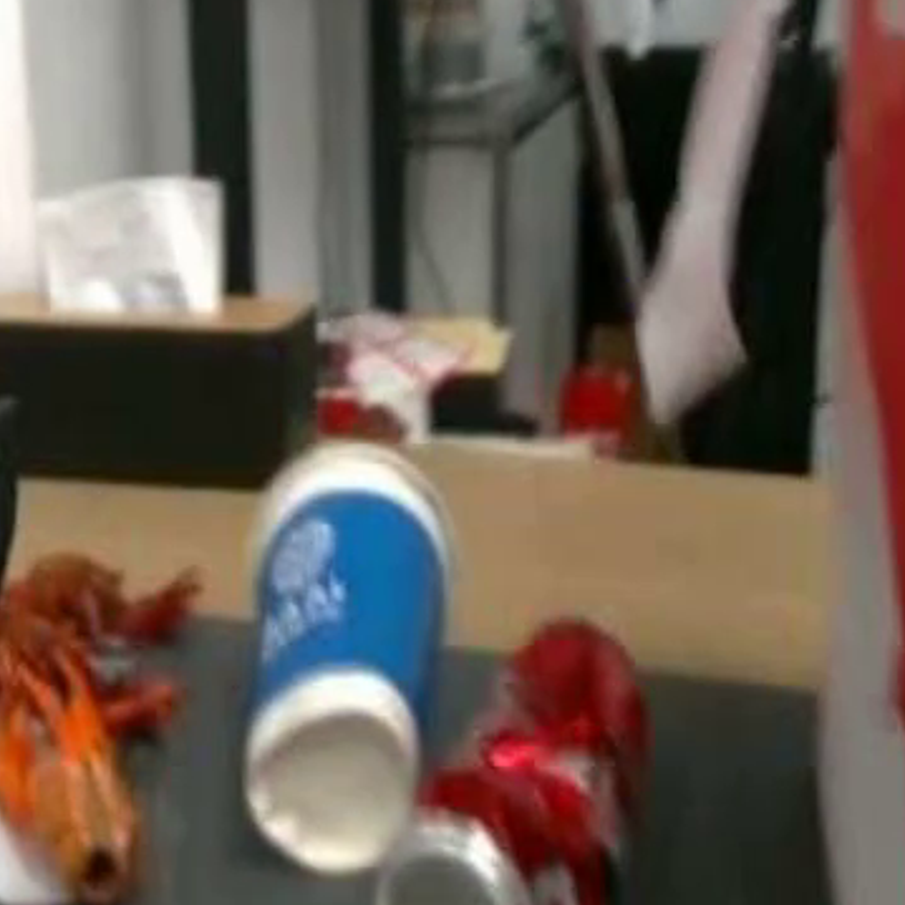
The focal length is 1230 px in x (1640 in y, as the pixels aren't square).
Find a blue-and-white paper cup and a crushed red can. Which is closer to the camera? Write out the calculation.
Blue-and-white paper cup: pixel (351, 543), depth ≈ 48.1 cm
Crushed red can: pixel (502, 878), depth ≈ 35.5 cm
Depths: 35.5 < 48.1
Closer to the camera: crushed red can
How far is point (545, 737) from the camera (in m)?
0.42
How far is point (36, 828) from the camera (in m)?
0.42
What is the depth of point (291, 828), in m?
0.43
